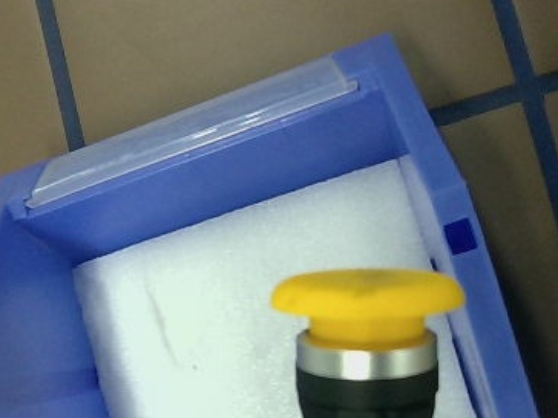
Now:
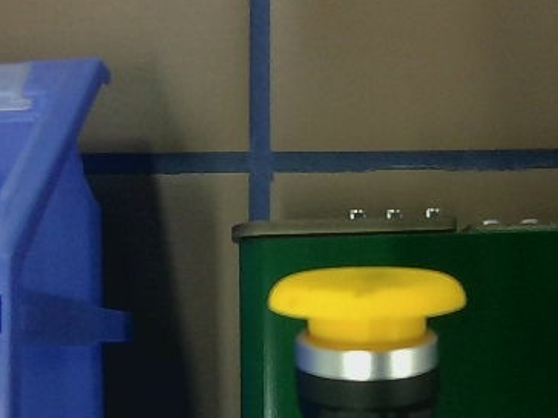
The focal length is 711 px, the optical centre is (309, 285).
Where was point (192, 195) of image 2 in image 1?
[475, 136]
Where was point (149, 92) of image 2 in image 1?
[410, 58]
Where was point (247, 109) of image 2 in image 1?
[503, 46]
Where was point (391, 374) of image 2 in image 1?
moved
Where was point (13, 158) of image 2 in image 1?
[343, 139]
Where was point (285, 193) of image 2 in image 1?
out of view
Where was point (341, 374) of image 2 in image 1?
moved
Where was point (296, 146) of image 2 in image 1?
out of view
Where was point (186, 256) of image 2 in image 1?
[485, 191]
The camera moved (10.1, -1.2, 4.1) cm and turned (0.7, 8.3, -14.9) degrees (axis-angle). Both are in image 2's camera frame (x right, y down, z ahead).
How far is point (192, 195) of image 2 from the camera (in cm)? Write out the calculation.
Match in image 1: (475, 136)
Lens distortion: small
Without the rotation = (475, 136) rotated by (-0.7, -8.3, 14.9) degrees = (400, 182)
Disparity in x = 400 - 192 = 208 px
Pixels from centre = 400 - 309 = 91 px
Depth = (focal length * move right - pixels from centre * move ahead) / disparity = (711 * 10.1 - 91 * 4.1) / 208 = (7181.1 - 373.1) / 208 = 6808 / 208 = 32.7 cm
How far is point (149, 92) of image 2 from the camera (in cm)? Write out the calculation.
Match in image 1: (410, 58)
Lens distortion: small
Without the rotation = (410, 58) rotated by (-0.7, -8.3, 14.9) degrees = (360, 91)
Disparity in x = 360 - 149 = 211 px
Pixels from centre = 360 - 309 = 51 px
Depth = (focal length * move right - pixels from centre * move ahead) / disparity = (711 * 10.1 - 51 * 4.1) / 211 = (7181.1 - 209.1) / 211 = 6972 / 211 = 33.0 cm
